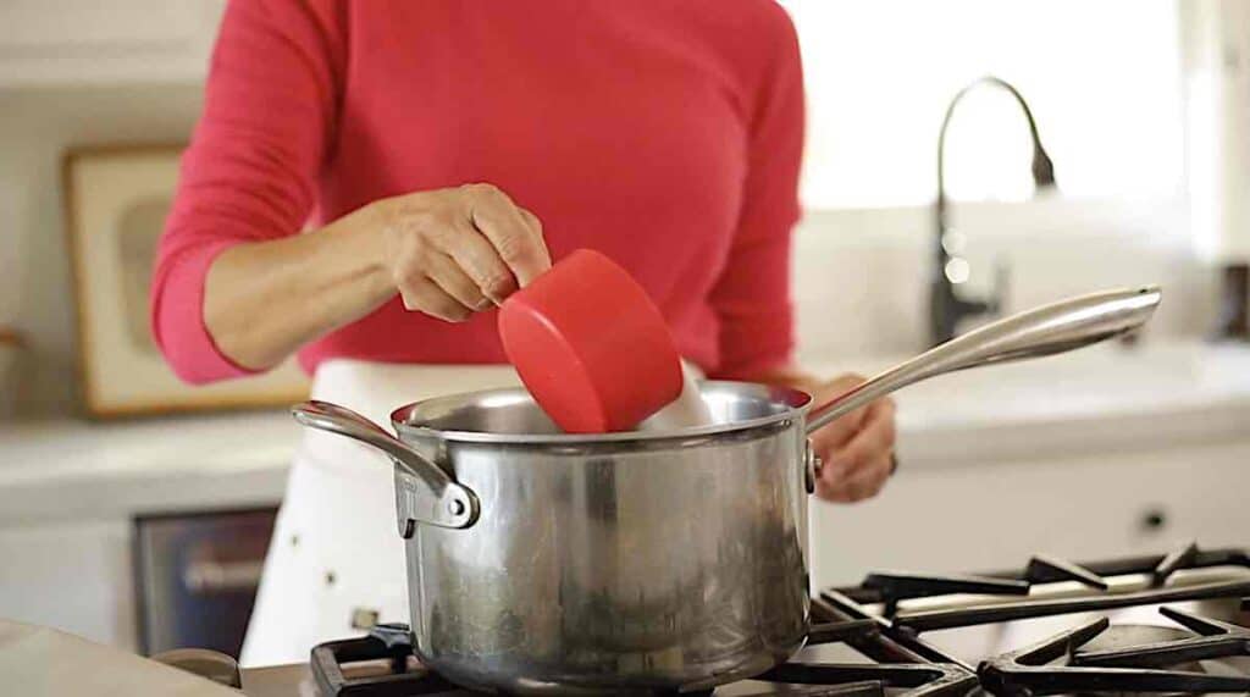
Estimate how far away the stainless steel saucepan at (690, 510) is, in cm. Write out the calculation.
Endpoints: (293, 413), (1158, 288)
Physical size ≈ 39.4 cm
Size in the image = √((1158 - 293)² + (413 - 288)²) = 874 px
Focal length ≈ 2800 px
Depth = focal length × physical size / size in the image = 2800 × 39.4 / 874 = 126.2 cm
